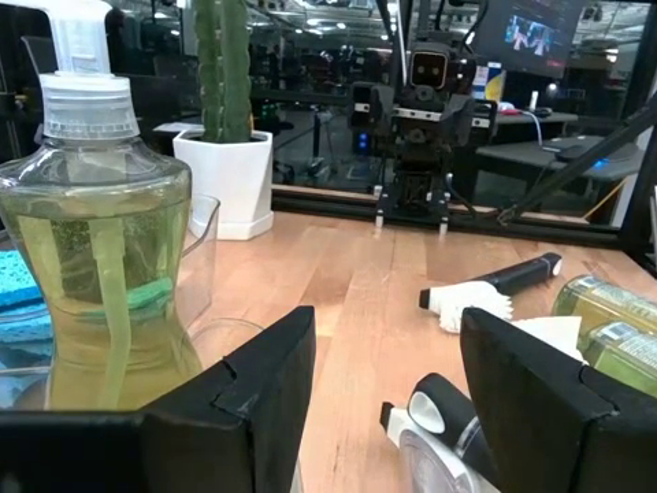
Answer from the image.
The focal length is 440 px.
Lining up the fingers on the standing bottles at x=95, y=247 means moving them 9.3 cm left and 0.8 cm up.
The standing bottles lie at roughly 14.3 cm from the camera.
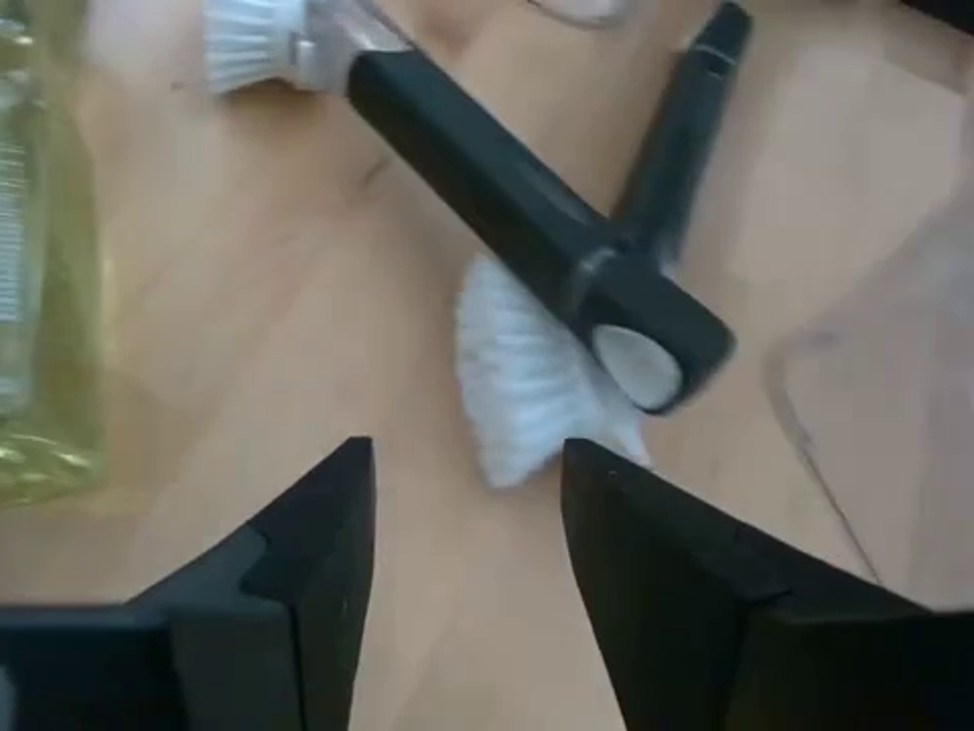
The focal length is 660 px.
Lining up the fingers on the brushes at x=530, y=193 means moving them 3.1 cm right and 3.4 cm up.
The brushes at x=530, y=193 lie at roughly 20.9 cm from the camera.
